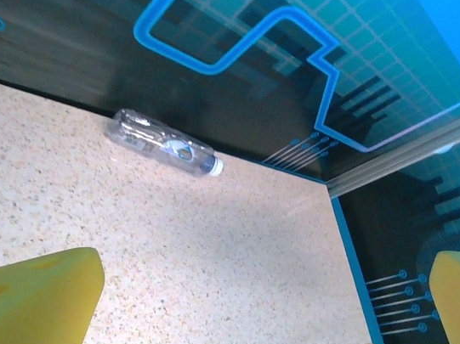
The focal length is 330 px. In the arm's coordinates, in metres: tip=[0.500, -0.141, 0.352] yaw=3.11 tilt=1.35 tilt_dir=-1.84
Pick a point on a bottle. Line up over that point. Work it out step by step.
Bottle: at (131, 129)
Going straight down, the gripper lands: below the picture
Offset right in the picture ≈ 0.026 m
Offset up in the picture ≈ 0.282 m
Picture right, in the arm's axes = (cos(yaw), sin(yaw)) = (cos(3.11), sin(3.11)) = (-1.000, 0.032)
Picture up, in the arm's axes = (-sin(yaw), cos(yaw)) = (-0.032, -1.000)
Move = offset right * picture right + offset up * picture up = 0.026 * (-1.000, 0.032) + 0.282 * (-0.032, -1.000) = (-0.035, -0.281) m
Goal = tip + move = (0.500, -0.141) + (-0.035, -0.281) = (0.465, -0.422) m
Length of the move = sqrt((-0.035)^2 + (-0.281)^2) = 0.283 m
Lined up to begin with (within 0.02 m)? 0.283 >= 0.02, so no
